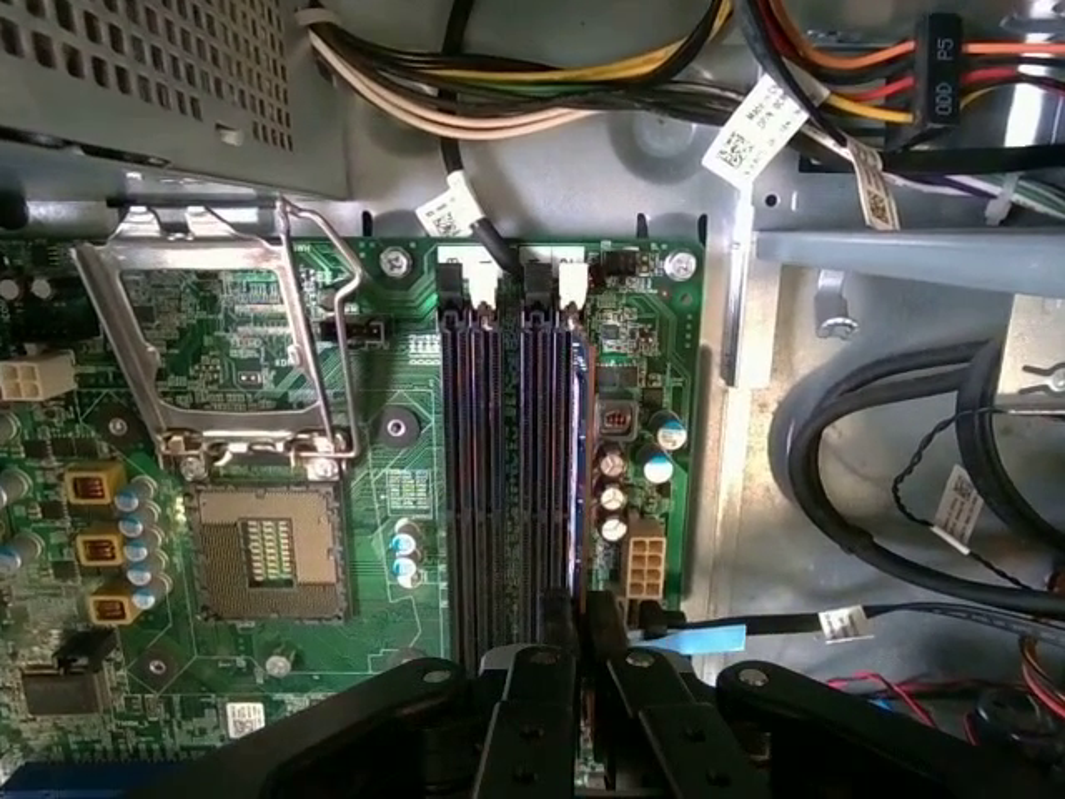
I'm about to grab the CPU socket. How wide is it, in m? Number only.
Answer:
0.040
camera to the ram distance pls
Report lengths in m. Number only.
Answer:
0.172
